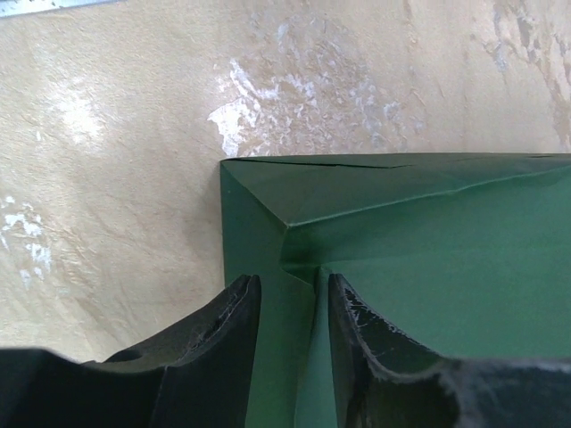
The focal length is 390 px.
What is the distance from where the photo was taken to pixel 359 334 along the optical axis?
85 mm

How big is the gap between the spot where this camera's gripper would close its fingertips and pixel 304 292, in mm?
13

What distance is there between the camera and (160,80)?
0.168 metres

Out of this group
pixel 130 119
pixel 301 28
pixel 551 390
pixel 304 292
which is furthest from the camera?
pixel 301 28

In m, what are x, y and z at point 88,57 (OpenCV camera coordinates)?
(-0.078, -0.062, 0.157)

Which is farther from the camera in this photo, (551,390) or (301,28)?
(301,28)

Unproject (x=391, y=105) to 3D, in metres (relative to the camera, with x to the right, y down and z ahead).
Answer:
(0.060, -0.061, 0.212)

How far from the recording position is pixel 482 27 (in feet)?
0.757

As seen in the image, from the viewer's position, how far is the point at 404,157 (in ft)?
0.663

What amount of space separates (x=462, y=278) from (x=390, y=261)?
0.128ft

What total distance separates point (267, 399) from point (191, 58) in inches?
5.87

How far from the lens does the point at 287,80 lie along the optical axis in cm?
18.8

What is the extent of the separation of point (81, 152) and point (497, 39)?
0.247 metres

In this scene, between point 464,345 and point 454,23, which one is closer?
point 464,345

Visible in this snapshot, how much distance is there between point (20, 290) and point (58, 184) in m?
0.045

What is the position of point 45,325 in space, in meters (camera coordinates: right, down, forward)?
(-0.098, 0.046, 0.163)

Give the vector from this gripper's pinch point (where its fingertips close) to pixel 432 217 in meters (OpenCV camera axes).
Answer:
(0.059, -0.024, 0.010)

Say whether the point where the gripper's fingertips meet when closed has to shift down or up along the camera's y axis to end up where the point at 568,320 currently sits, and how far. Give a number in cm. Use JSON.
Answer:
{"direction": "down", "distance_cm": 3.0}

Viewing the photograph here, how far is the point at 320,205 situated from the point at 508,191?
0.296ft

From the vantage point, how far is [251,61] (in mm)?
181

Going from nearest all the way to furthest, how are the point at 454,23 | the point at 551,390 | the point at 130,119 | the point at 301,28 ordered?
1. the point at 551,390
2. the point at 130,119
3. the point at 301,28
4. the point at 454,23

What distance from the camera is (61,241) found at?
0.161 metres

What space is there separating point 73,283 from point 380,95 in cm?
17.5

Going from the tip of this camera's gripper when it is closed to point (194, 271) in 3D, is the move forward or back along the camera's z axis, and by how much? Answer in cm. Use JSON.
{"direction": "forward", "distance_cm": 3.5}

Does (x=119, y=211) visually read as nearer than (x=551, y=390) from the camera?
No

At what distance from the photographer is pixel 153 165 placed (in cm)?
17.1

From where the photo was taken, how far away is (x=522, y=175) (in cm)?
16.7
